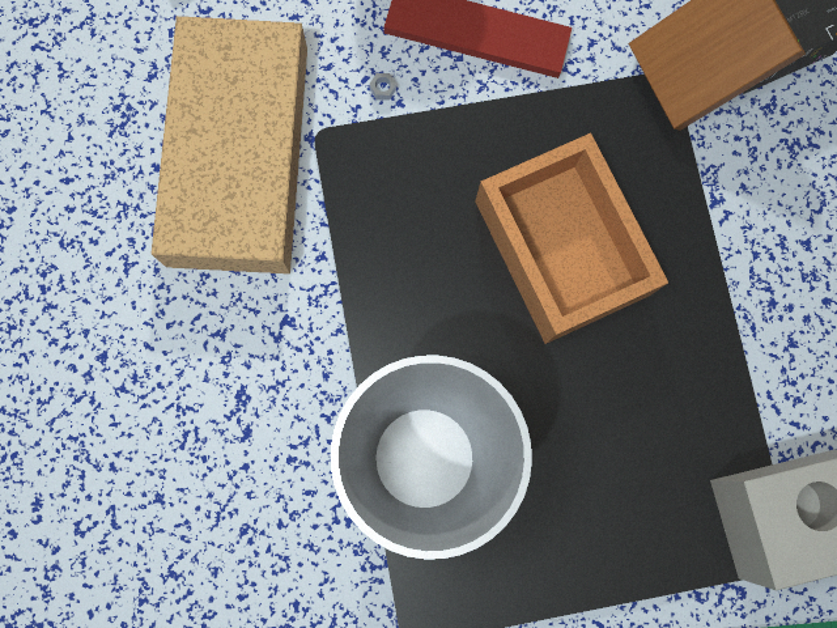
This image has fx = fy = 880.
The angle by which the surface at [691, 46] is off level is 37 deg.
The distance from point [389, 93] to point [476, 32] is 61mm.
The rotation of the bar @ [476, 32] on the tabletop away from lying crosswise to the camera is 15 deg.
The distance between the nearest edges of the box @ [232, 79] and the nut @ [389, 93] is 36mm.
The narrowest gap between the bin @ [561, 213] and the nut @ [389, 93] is 75mm.
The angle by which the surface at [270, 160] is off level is 0 deg.
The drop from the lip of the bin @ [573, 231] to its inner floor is 27mm.
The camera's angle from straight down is 10 deg.
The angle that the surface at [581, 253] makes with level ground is 0 deg.
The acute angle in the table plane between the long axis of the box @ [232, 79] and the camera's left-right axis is 87 deg.
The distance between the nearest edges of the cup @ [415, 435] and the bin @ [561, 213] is 56mm.
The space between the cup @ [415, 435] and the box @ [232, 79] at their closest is 90mm.
